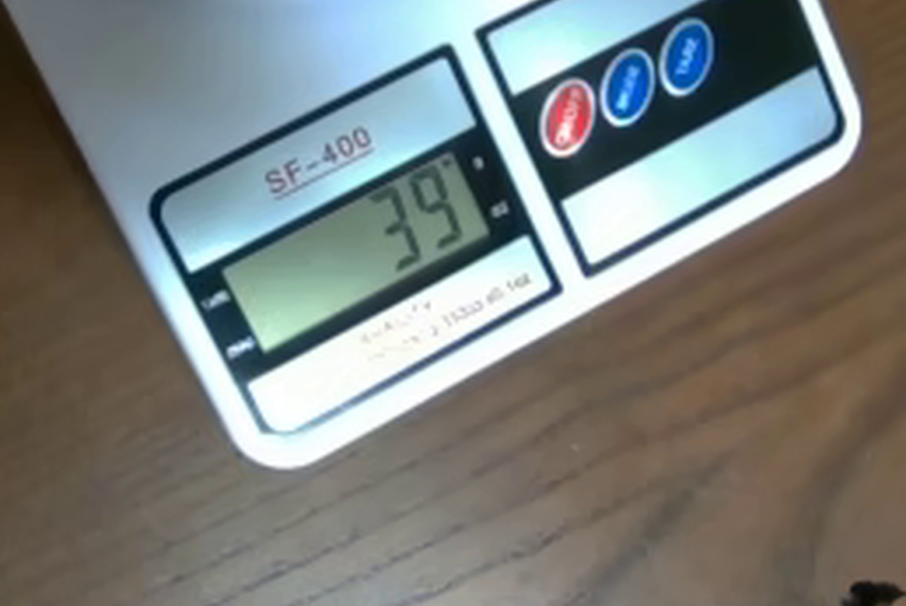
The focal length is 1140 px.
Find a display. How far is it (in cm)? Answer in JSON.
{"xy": [407, 222], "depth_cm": 22.7}
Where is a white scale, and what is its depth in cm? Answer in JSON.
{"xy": [439, 89], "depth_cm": 22.6}
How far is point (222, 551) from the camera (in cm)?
23.8
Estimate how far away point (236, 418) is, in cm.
22.3
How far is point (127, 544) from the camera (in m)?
0.236
